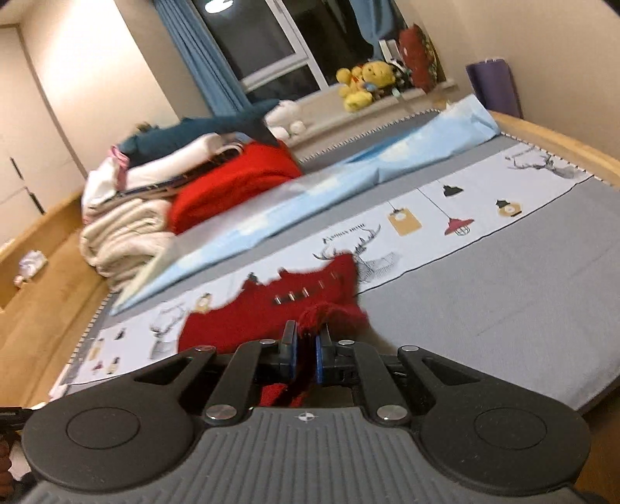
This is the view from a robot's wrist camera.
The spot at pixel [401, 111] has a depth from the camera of 54.0 inches.
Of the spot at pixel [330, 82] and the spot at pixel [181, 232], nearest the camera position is the spot at pixel [181, 232].
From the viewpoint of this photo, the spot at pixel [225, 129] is 45.1 inches away.
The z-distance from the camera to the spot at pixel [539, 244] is 16.7 inches.
